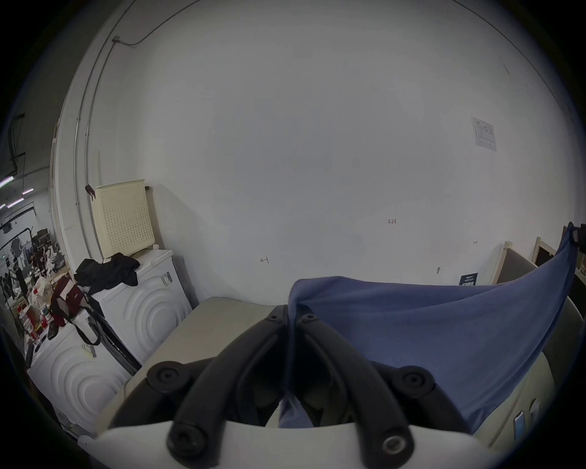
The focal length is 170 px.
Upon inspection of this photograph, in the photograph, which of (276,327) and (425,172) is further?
(425,172)

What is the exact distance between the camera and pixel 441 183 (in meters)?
0.61

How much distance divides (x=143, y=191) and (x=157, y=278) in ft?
1.88

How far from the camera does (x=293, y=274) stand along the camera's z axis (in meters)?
0.90

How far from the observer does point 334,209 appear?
2.480ft

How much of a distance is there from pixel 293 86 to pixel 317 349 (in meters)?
0.91

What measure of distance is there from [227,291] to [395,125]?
131.1 centimetres

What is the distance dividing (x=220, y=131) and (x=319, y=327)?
94.8 cm

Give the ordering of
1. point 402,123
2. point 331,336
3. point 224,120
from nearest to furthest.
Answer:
point 331,336
point 402,123
point 224,120

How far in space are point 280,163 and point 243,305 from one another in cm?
78.8

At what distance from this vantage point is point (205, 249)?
973mm

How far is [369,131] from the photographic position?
0.62m

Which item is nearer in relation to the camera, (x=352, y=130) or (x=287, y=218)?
(x=352, y=130)

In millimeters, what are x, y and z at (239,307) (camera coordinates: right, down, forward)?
(-310, 416, 909)

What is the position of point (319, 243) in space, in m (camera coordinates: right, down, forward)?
(0.124, 0.038, 0.818)

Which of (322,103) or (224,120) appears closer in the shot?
(322,103)

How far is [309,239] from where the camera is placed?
0.82 meters

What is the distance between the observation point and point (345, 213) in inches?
29.61

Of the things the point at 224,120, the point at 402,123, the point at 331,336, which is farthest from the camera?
the point at 224,120

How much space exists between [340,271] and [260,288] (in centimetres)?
46.4

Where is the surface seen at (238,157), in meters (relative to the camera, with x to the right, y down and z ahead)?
(-0.265, -0.378, 0.759)

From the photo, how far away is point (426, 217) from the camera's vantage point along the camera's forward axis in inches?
26.53

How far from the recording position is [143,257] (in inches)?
31.46
